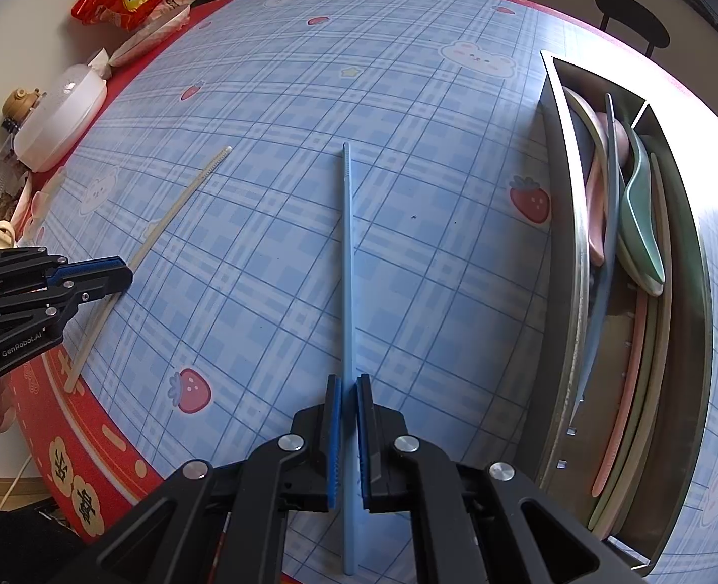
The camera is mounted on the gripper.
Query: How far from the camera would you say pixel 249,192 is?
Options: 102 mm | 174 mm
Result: 174 mm
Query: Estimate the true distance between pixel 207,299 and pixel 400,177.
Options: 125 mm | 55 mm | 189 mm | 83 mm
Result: 125 mm
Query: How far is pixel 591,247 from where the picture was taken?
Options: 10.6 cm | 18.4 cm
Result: 10.6 cm
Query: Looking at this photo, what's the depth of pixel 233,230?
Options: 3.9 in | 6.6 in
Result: 6.6 in
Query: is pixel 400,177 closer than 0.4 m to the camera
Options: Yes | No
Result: Yes
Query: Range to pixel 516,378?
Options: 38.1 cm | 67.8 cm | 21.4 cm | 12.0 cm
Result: 12.0 cm
